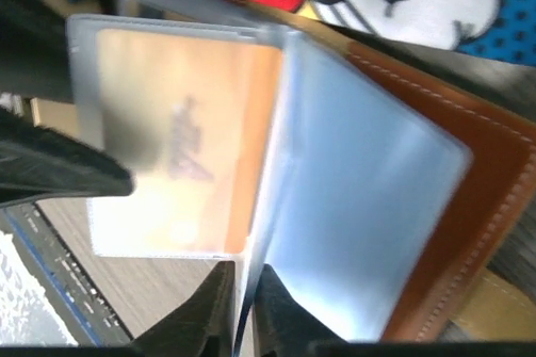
Looking at this frame, how far are the fingertips from the yellow card at (177, 157)? Reply in plain English. approx 0.043 m
